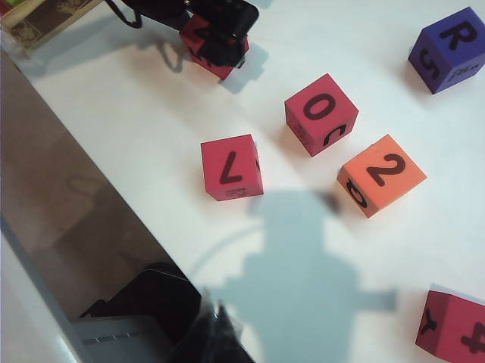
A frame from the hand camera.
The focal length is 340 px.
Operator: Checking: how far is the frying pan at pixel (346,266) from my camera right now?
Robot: I can't answer that: there isn't a frying pan in the photo.
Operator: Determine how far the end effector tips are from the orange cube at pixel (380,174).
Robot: Estimated at 246 mm.
